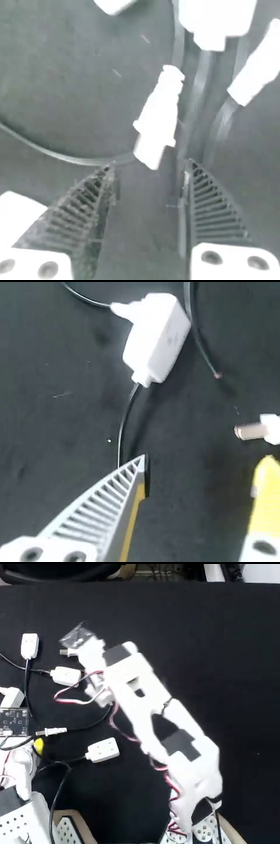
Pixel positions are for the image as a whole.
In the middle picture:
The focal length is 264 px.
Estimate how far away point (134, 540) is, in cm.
16.3
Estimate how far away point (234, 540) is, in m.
0.146
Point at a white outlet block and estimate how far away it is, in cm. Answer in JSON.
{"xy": [156, 337], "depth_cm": 16.2}
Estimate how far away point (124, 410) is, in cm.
18.8
